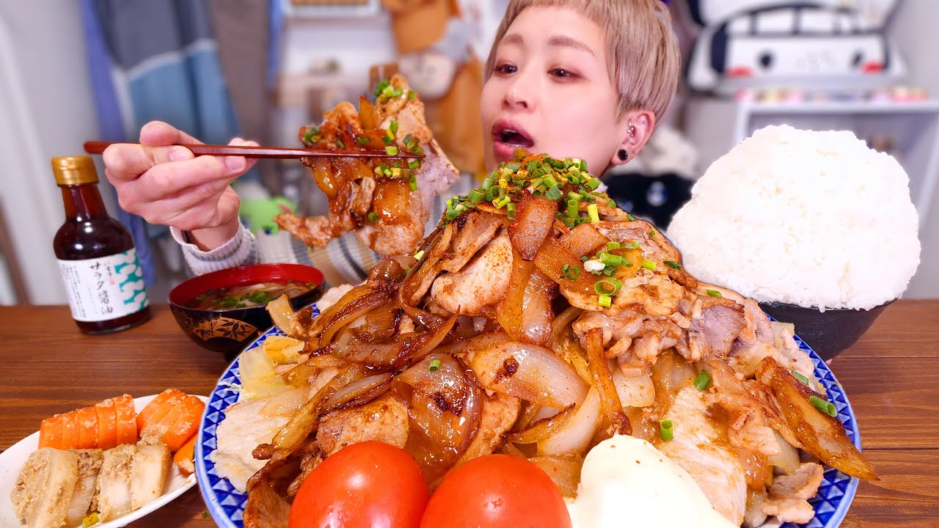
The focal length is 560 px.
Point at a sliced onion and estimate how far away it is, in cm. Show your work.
Location: (529, 374)
Opposite edges: (472, 358), (586, 391)
Apparent span = √((586 − 472)² + (391 − 358)²) = 119 px
Real span ≈ 5.5 cm
Distance from the camera = focal length × real span ÷ apparent span = 560 × 5.5 ÷ 119 = 25.9 cm
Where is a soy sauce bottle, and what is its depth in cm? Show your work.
Location: (97, 256)
Opposite edges: (69, 158), (116, 331)
Apparent span = √((116 − 69)² + (331 − 158)²) = 179 px
Real span ≈ 13.4 cm
Distance from the camera = focal length × real span ÷ apparent span = 560 × 13.4 ÷ 179 = 41.9 cm
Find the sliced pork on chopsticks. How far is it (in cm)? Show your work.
Location: (376, 180)
Opposite edges: (324, 246), (406, 82)
Apparent span = √((406 − 324)² + (246 − 82)²) = 183 px
Real span ≈ 12.3 cm
Distance from the camera = focal length × real span ÷ apparent span = 560 × 12.3 ÷ 183 = 37.6 cm
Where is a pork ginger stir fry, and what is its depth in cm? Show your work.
Location: (554, 359)
Opposite edges: (282, 326), (817, 383)
Apparent span = √((817 − 282)² + (383 − 326)²) = 538 px
Real span ≈ 26.0 cm
Distance from the camera = focal length × real span ÷ apparent span = 560 × 26.0 ÷ 538 = 27.1 cm
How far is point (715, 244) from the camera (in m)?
0.38
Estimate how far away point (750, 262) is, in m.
0.36
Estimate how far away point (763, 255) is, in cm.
36.1
